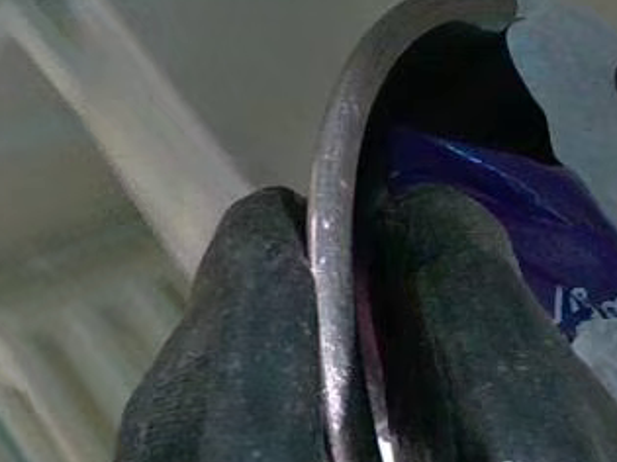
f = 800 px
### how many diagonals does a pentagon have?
a pentagon has five diagonals.

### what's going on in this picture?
two dark gripper fingers are pinching the curved, shiny rim of something, with a glossy purple thing behind it and a blurry pale background.

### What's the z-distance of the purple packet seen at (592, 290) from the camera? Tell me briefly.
Roughly 4.5 inches from the viewpoint.

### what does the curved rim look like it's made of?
shiny metal

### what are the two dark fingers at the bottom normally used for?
gripping and holding things

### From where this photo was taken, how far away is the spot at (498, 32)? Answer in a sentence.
The camera is 5.2 inches from the spot at (498, 32).

